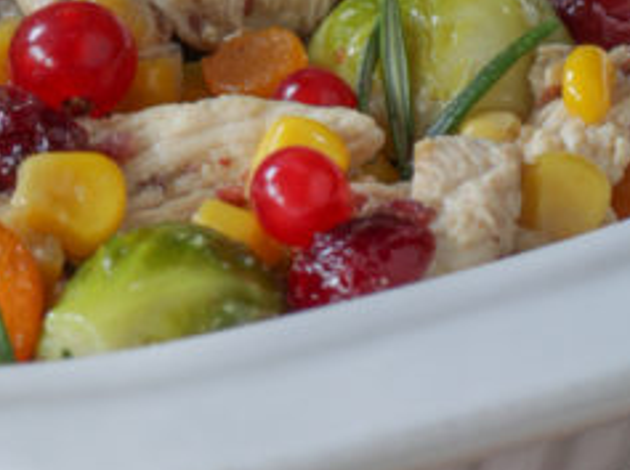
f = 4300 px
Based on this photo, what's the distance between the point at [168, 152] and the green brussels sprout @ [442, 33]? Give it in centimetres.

4.0 cm

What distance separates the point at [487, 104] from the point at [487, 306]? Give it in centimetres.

5.7 cm

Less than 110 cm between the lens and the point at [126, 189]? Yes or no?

Yes

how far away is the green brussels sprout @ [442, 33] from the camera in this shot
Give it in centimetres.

52.0 cm

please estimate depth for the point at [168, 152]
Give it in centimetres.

50.4 cm

